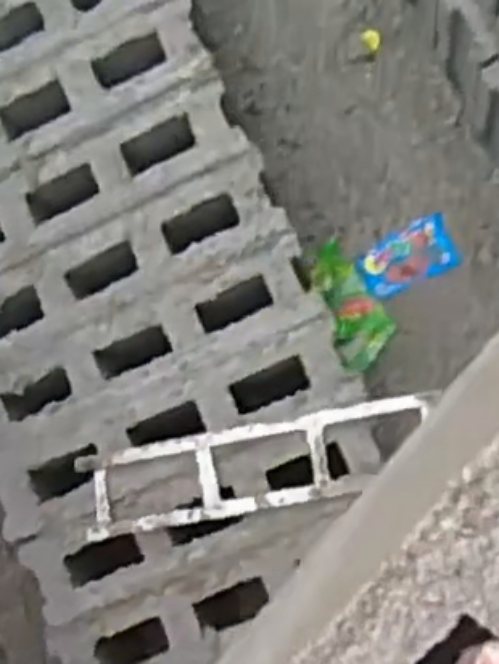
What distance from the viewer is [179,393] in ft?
3.469

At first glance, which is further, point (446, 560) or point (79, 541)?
point (79, 541)

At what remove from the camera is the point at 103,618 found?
103.8 cm

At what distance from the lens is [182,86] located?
111.9 cm

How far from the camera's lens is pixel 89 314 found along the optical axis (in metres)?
1.105

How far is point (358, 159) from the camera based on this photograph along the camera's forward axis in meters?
1.358

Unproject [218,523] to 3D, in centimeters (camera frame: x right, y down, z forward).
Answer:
(-3.3, 19.9, 103.5)

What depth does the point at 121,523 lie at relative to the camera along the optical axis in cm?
103.7

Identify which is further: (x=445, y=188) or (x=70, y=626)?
(x=445, y=188)

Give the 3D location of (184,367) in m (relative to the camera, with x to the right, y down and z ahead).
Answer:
(-0.069, 0.038, 1.069)

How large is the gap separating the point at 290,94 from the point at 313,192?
0.451 feet

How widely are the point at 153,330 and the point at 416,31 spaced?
1.939 ft

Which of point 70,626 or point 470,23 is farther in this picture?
point 470,23

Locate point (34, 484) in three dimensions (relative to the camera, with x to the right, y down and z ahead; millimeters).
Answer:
(-231, 164, 1065)

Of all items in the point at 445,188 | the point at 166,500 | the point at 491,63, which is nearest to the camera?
the point at 166,500

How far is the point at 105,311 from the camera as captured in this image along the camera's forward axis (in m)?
1.102

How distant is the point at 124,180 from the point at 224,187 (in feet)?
0.368

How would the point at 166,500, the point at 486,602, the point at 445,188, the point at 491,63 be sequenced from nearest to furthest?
1. the point at 486,602
2. the point at 166,500
3. the point at 491,63
4. the point at 445,188

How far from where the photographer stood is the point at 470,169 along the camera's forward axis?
1332 mm

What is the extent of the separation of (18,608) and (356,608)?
3.571 feet

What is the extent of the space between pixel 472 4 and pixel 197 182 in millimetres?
351

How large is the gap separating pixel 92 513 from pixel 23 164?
0.393m

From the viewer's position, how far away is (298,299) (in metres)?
1.072
